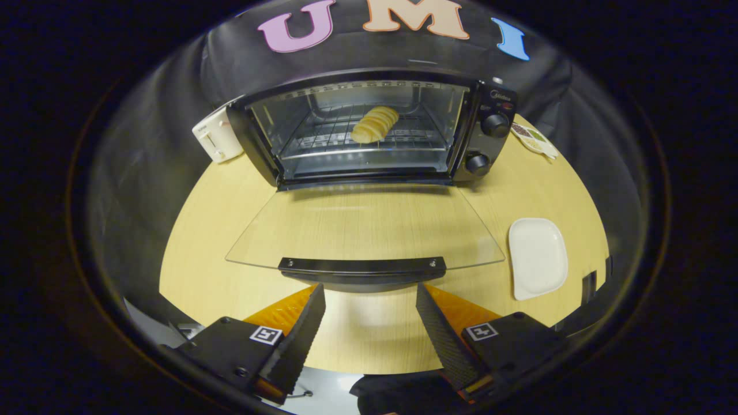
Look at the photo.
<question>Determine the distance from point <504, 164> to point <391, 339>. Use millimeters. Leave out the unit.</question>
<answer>429</answer>
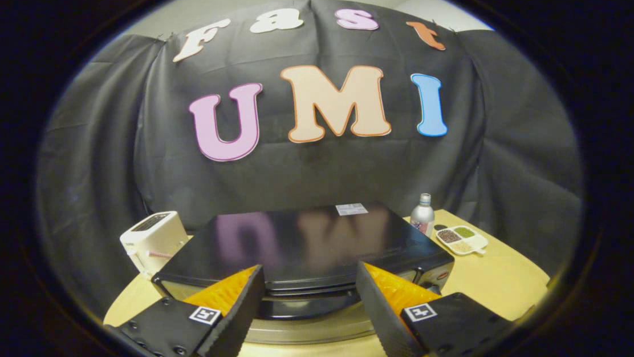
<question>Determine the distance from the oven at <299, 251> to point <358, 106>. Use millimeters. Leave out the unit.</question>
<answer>566</answer>
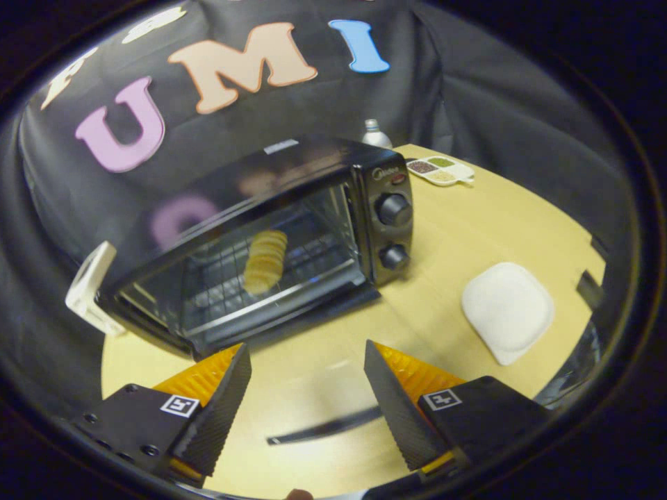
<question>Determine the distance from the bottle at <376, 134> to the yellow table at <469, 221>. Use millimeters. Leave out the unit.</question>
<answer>270</answer>
